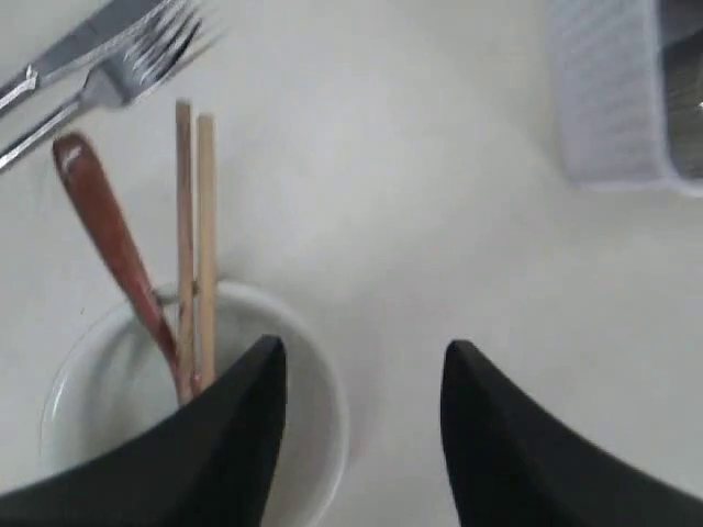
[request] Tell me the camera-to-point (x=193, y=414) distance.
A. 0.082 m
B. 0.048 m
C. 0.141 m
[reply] A
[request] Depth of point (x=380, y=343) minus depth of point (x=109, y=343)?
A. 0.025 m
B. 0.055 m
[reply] B
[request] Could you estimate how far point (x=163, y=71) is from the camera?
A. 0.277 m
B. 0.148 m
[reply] A
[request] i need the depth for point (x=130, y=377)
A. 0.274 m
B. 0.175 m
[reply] A
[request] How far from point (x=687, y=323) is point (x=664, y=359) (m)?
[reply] 0.024 m
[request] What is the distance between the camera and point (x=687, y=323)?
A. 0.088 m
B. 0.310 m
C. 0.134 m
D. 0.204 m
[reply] B
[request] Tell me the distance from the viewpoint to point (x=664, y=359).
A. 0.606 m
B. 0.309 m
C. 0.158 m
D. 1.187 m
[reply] B
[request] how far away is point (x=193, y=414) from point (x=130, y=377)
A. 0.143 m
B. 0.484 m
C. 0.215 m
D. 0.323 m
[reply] C
